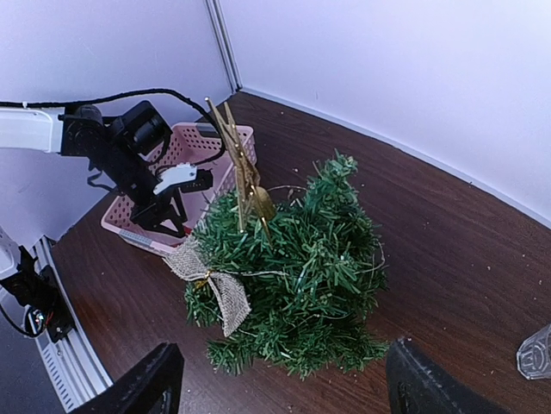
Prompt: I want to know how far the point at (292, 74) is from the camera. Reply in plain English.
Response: As far as I can tell, the point at (292, 74) is 70.2 cm from the camera.

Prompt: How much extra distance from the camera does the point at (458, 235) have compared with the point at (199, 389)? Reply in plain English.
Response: Depth-wise, the point at (458, 235) exceeds the point at (199, 389) by 8.4 cm.

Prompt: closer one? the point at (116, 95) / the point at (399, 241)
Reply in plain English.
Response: In this photo, of the point at (116, 95) and the point at (399, 241), the one closer to the camera is the point at (399, 241).

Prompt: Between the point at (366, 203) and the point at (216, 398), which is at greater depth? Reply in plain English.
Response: Between the point at (366, 203) and the point at (216, 398), the one lying at greater depth is the point at (366, 203).

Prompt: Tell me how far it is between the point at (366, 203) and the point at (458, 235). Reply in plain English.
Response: In the real scene, the point at (366, 203) and the point at (458, 235) are separated by 18.0 cm, point to point.

